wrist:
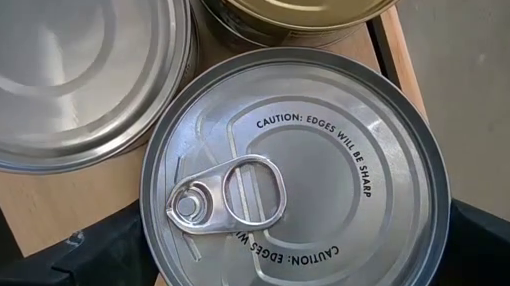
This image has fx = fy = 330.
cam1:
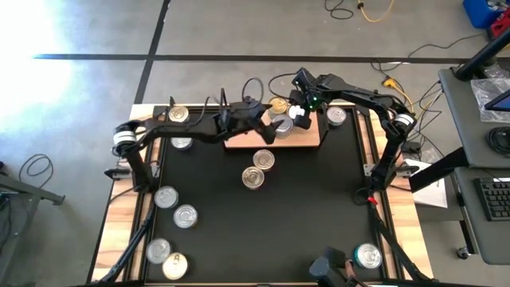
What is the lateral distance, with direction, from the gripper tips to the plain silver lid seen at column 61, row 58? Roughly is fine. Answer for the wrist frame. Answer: 7 cm left, approximately.
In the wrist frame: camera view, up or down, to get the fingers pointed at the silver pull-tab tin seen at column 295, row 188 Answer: Go up.
